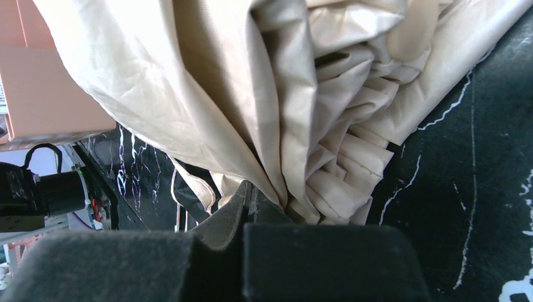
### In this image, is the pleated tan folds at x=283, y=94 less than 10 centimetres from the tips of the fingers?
yes

